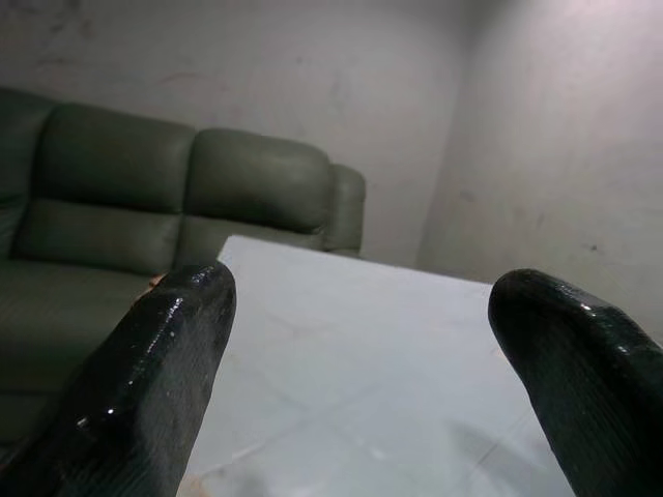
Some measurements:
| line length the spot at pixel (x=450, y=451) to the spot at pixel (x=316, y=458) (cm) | 10.8 |
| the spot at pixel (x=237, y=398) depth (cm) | 32.5 |
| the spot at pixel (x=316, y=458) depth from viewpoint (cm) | 28.1 |
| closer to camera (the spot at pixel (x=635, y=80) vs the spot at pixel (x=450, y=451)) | spot at pixel (x=450, y=451) |
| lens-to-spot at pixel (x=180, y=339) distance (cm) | 6.8 |
